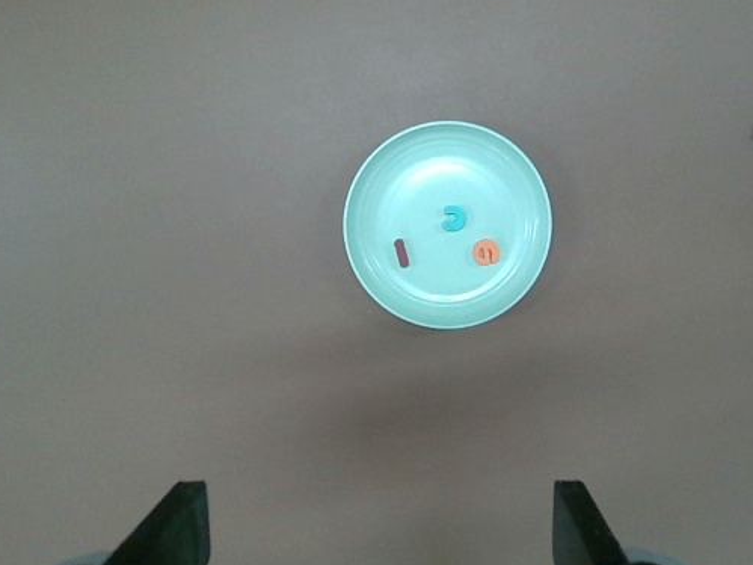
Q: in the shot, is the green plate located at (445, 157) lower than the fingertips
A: No.
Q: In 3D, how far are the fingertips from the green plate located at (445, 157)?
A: 438 millimetres.
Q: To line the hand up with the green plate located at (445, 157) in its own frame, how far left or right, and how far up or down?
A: 35 millimetres to the right, then 137 millimetres up.
